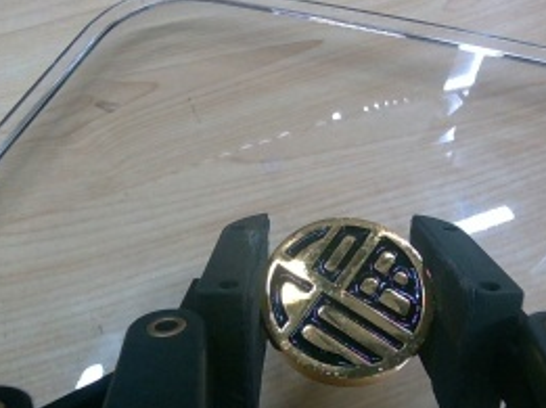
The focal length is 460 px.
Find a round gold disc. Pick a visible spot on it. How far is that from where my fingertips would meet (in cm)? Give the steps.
Where the fingertips would meet: at (335, 268), depth ≈ 11.4 cm
Round gold disc: at (348, 314), depth ≈ 8.5 cm
Ahead = object depth - fingertip depth = 8.5 - 11.4 = -2.9 cm
Right of the fingertips ≈ 0.0 cm
Down from the fingertips ≈ 0.7 cm
Straight-line distance = √(ahead² + right² + down²) = √((-2.9)² + 0.0² + 0.7²) = 3.0 cm
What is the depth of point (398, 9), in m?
0.211
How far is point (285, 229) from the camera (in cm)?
14.7
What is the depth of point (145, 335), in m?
0.070
